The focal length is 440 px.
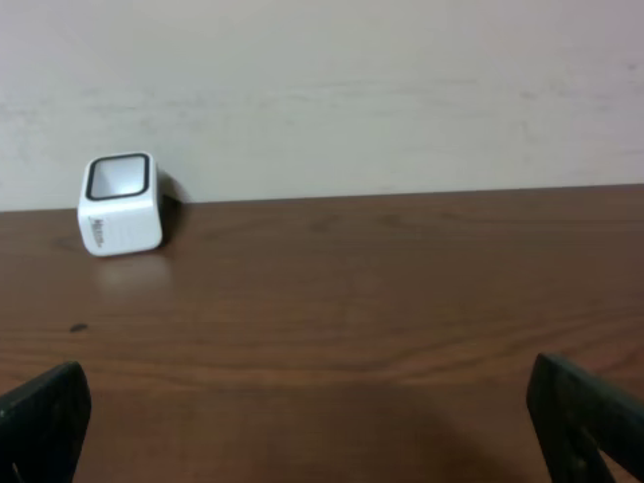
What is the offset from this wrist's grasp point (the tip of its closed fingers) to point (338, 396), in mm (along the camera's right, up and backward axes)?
(16, -76, -215)

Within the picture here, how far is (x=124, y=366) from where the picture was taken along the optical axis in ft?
1.113

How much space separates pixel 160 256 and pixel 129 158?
0.450 feet

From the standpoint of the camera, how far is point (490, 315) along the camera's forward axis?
0.382 m

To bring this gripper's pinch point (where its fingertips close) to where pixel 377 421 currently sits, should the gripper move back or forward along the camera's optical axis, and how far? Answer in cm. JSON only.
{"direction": "forward", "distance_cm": 19.5}

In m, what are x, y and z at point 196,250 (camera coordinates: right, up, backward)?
(-0.147, -0.010, -0.502)

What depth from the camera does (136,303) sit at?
0.413 meters

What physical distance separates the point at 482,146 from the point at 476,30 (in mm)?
144

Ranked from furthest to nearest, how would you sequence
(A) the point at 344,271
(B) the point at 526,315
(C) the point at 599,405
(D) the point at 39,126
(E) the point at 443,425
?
(D) the point at 39,126
(A) the point at 344,271
(B) the point at 526,315
(E) the point at 443,425
(C) the point at 599,405

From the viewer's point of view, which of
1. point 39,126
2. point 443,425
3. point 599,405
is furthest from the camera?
point 39,126

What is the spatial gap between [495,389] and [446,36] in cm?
40.5

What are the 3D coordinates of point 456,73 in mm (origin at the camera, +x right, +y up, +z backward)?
(165, 206, -539)

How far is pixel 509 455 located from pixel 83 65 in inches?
23.52

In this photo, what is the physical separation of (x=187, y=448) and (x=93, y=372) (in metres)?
0.116

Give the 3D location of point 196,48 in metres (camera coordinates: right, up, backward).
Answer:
(-0.153, 0.234, -0.519)

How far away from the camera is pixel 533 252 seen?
470 mm

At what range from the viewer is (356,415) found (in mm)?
296

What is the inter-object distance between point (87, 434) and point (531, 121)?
58.7 cm

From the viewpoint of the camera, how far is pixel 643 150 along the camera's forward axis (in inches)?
23.27

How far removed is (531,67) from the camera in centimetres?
53.8

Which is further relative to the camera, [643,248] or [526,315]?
[643,248]

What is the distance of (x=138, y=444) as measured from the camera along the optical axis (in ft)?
0.911

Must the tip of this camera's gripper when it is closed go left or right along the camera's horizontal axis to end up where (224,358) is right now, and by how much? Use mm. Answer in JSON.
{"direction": "left", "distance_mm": 73}

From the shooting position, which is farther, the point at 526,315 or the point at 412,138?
the point at 412,138

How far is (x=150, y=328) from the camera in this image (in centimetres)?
38.2

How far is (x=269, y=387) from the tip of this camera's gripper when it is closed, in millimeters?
238

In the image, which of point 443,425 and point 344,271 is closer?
point 443,425
